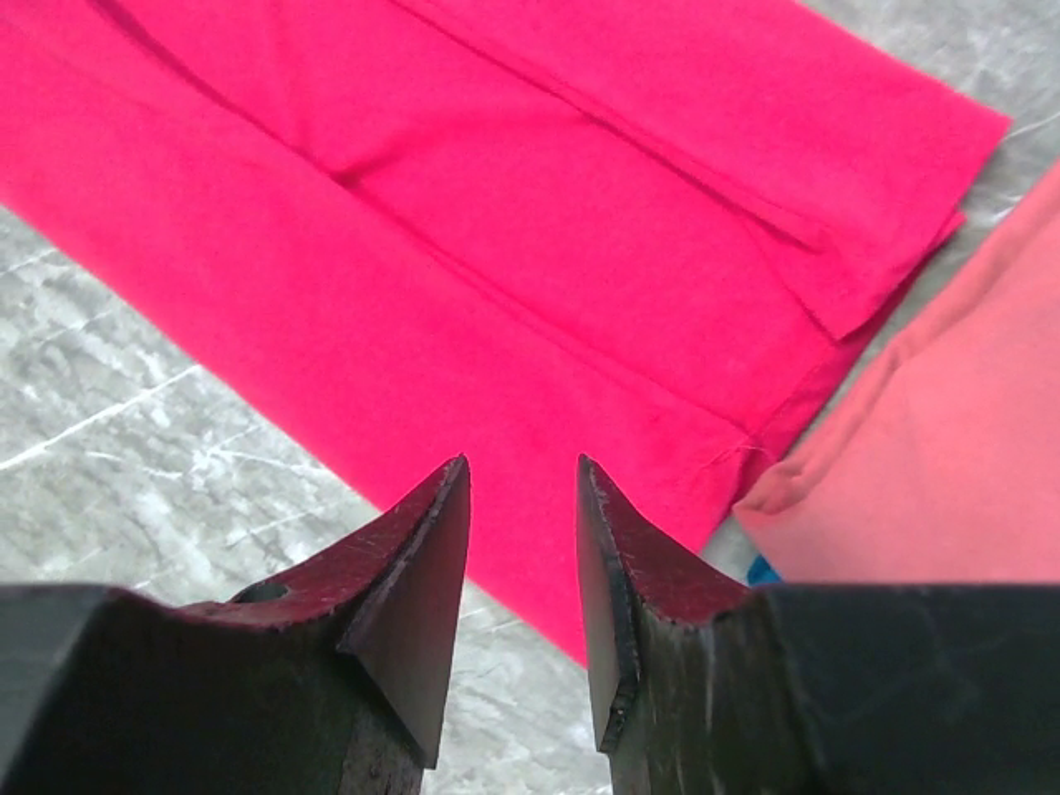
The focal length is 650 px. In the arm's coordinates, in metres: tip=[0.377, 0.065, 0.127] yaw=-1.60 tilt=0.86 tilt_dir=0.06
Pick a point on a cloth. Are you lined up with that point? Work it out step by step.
Cloth: at (524, 236)
Going straight down, the gripper lands at: (559, 436)
Gap right in the image ≈ -0.014 m
Gap up in the image ≈ 0.080 m
Image right, in the arm's axes = (cos(yaw), sin(yaw)) = (cos(-1.60), sin(-1.60)) = (-0.029, -1.000)
Image up, in the arm's axes = (-sin(yaw), cos(yaw)) = (1.000, -0.029)
Move = gap right × image right + gap up × image up = -0.014 × (-0.029, -1.000) + 0.080 × (1.000, -0.029) = (0.080, 0.012) m
New position = tip + move = (0.377, 0.065) + (0.080, 0.012) = (0.457, 0.077) m
Distance to move = √(0.080² + 0.012²) = 0.081 m
Lined up (within 0.02 m)? 0.081 ≥ 0.02, so no
